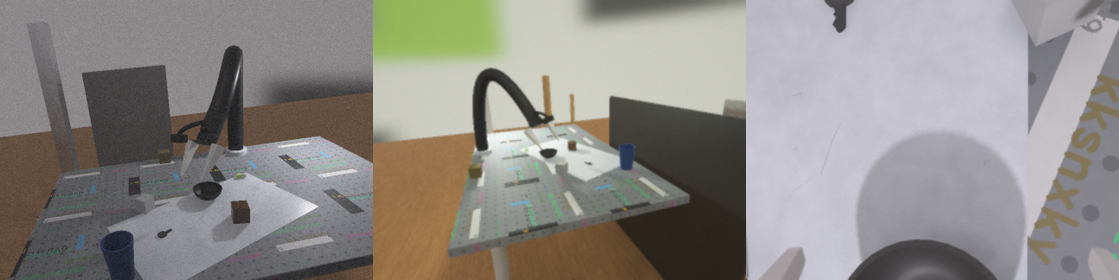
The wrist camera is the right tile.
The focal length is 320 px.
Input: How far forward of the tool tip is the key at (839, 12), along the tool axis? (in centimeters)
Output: Approx. 15.4 centimeters.
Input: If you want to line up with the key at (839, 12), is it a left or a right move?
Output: From what I can see, left.
